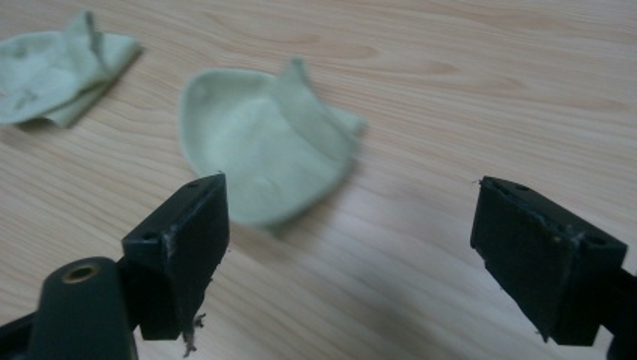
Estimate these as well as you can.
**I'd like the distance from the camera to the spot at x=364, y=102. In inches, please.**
7.4 inches.

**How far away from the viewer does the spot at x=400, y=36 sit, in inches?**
8.4 inches.

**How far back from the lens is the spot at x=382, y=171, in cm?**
16.2 centimeters.

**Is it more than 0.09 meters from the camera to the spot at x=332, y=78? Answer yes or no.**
Yes.

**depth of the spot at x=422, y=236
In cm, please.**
14.4 centimeters.

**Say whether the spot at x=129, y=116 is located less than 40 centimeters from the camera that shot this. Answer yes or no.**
Yes.

